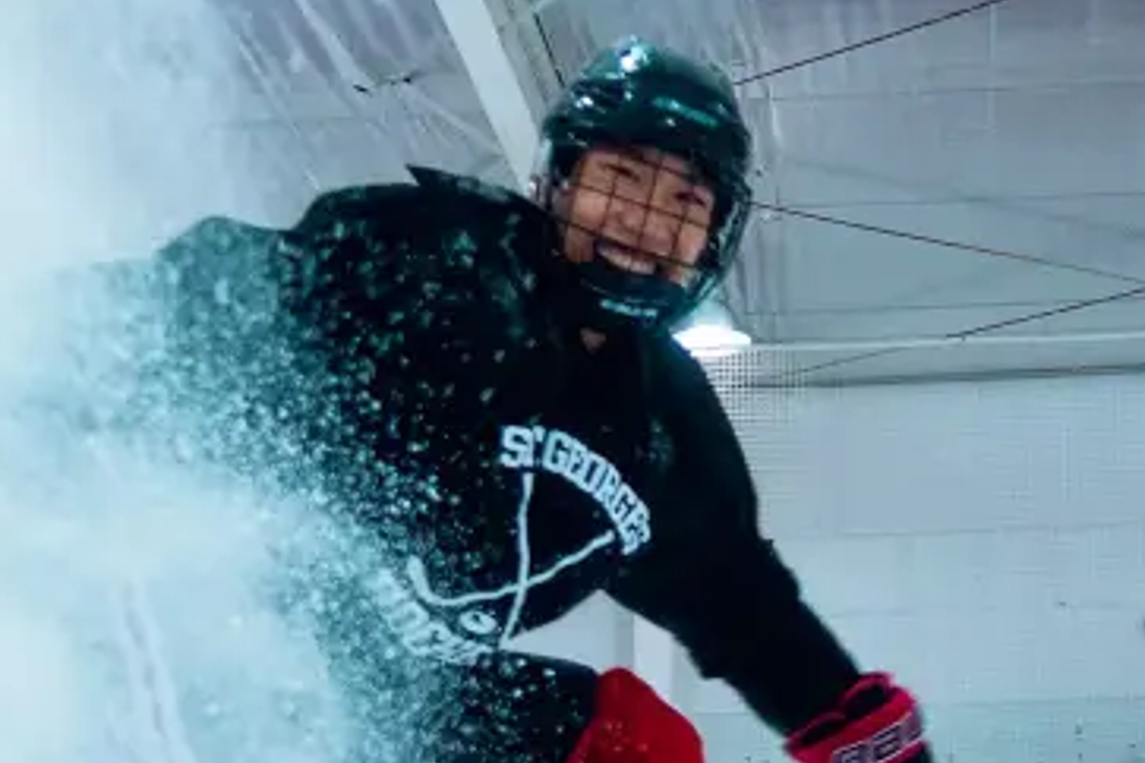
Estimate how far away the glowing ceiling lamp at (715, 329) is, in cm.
892.2
